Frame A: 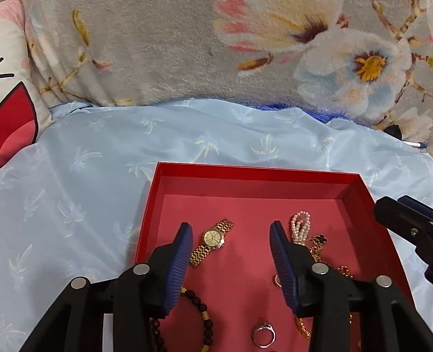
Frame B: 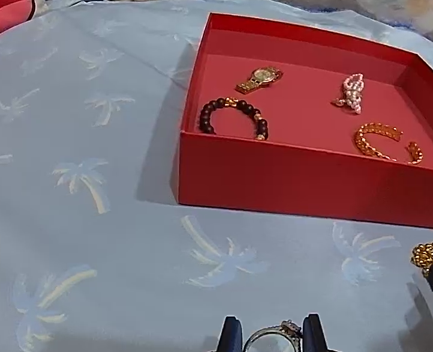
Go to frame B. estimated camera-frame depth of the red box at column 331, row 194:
20.3 cm
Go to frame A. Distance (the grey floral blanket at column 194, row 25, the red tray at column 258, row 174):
22.6 cm
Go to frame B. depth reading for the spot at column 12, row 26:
40.8 cm
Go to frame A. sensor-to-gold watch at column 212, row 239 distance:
20.8 cm
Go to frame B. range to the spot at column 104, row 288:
16.4 cm
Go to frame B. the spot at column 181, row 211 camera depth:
20.9 cm
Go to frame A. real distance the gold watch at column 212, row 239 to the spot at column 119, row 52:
30.9 cm
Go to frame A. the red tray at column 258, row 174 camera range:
23.3 cm
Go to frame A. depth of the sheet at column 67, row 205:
21.6 cm
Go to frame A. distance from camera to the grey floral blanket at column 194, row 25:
25.9 cm
